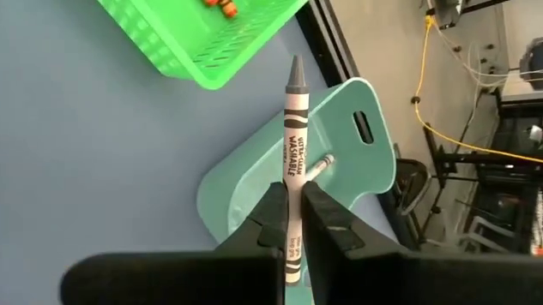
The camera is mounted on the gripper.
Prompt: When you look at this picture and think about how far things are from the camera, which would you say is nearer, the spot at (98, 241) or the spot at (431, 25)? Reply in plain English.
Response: Between the spot at (98, 241) and the spot at (431, 25), the one closer to the camera is the spot at (98, 241).

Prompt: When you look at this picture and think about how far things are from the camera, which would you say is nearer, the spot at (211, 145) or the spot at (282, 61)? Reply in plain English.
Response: Between the spot at (211, 145) and the spot at (282, 61), the one closer to the camera is the spot at (211, 145).

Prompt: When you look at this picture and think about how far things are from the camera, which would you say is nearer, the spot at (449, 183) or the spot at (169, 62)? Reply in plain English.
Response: Between the spot at (449, 183) and the spot at (169, 62), the one closer to the camera is the spot at (169, 62).

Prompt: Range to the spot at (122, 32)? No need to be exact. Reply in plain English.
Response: The z-distance from the camera to the spot at (122, 32) is 15 centimeters.

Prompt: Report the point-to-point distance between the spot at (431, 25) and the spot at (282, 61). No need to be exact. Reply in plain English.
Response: Going straight from the spot at (431, 25) to the spot at (282, 61) covers 282 centimeters.

